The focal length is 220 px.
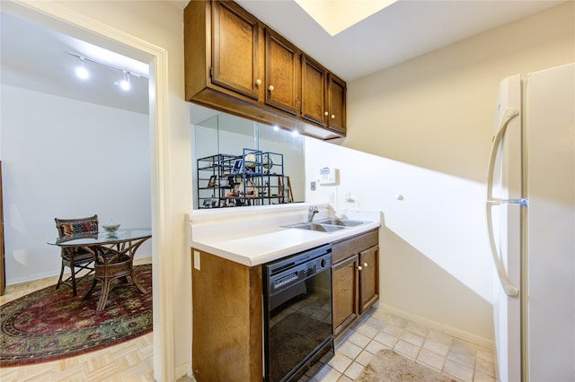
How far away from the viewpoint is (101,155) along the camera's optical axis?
3.80 meters

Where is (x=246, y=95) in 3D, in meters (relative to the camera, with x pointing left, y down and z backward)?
(0.28, -0.66, -1.51)

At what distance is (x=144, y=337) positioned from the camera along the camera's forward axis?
1947mm

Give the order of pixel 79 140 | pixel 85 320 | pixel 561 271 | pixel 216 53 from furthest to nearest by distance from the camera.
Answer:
pixel 79 140, pixel 85 320, pixel 216 53, pixel 561 271

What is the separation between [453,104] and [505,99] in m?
1.01

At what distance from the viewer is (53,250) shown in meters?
3.37

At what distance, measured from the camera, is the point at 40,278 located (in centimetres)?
323

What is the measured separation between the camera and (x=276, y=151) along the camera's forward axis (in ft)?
16.6

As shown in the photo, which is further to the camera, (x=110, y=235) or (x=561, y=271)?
(x=110, y=235)

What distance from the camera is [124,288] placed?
9.54 ft

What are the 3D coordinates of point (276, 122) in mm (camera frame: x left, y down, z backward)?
(104, -638, -2043)

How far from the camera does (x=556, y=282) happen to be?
37.0 inches

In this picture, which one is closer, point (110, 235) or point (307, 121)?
point (307, 121)

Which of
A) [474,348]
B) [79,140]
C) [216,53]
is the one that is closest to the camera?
[216,53]

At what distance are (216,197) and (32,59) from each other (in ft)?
10.0

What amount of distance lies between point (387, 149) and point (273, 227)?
143 cm

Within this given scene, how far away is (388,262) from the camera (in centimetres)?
230

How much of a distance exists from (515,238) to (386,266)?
4.64ft

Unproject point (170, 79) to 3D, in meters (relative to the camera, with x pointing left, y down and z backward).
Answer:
(0.78, -0.75, -1.47)

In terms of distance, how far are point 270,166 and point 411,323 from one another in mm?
2813

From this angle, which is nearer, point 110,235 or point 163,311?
point 163,311

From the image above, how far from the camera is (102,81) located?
2.92 meters

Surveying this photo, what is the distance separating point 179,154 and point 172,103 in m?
0.34
